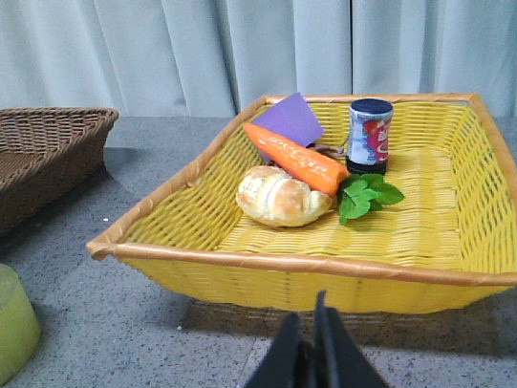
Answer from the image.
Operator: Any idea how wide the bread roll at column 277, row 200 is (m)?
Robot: 0.050 meters
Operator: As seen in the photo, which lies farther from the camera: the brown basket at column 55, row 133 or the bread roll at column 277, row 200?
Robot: The brown basket
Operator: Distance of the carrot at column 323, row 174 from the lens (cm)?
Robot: 46.6 centimeters
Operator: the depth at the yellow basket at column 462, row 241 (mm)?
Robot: 410 millimeters
